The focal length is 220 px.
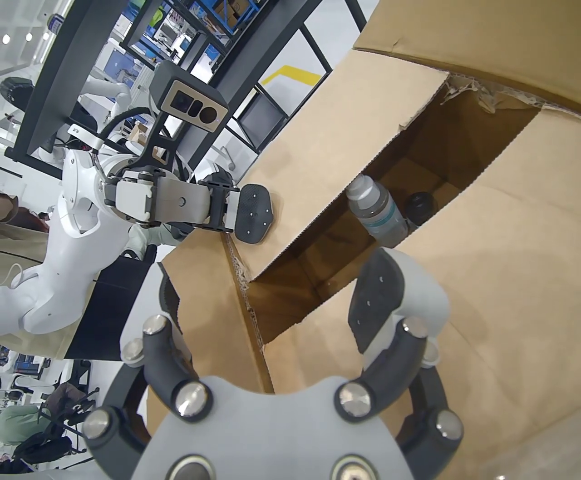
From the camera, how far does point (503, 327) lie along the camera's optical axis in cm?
8.1

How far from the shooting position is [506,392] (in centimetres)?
7.6

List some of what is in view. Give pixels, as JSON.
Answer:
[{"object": "dark cap", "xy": [420, 206]}, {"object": "clear bottle", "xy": [376, 210]}]

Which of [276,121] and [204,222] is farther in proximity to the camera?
[276,121]

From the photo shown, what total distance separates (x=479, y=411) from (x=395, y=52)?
23.7cm

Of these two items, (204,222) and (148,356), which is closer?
(148,356)

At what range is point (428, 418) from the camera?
0.064m

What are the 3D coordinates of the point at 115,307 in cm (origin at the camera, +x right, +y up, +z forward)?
(-50.5, -18.5, 64.8)

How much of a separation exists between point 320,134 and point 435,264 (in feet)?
0.483

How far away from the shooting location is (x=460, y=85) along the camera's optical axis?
0.131 metres

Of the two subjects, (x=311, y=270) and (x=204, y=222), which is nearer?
(x=204, y=222)

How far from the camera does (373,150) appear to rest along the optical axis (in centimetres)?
15.3

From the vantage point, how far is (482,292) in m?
0.089

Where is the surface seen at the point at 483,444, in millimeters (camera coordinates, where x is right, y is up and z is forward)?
(78, -76, 76)

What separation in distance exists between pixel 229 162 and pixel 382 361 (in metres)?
2.093

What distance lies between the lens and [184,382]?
0.062 meters

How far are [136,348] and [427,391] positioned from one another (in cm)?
10.1

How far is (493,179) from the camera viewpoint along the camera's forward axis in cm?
9.7
